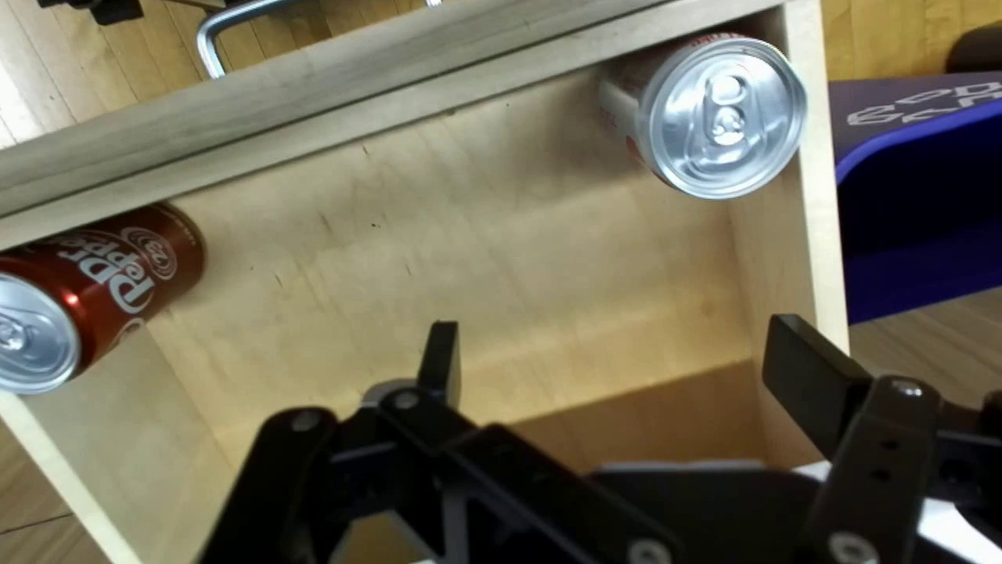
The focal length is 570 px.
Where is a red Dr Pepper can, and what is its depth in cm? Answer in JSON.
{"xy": [91, 279], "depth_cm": 23.7}
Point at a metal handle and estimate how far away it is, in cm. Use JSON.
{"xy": [207, 37], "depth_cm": 24.6}
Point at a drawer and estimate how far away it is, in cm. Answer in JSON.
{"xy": [481, 218], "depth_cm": 31.7}
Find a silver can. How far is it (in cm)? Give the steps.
Location: (701, 96)
Endpoints: (687, 39), (727, 198)
Span in pixels = √((727 - 687)² + (198 - 39)²) = 164 px
True span ≈ 5.7 cm
Distance = focal length × true span / span in pixels = 570 × 5.7 / 164 = 19.8 cm
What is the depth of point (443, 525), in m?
0.102
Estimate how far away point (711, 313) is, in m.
0.341
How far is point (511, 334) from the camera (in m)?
0.344
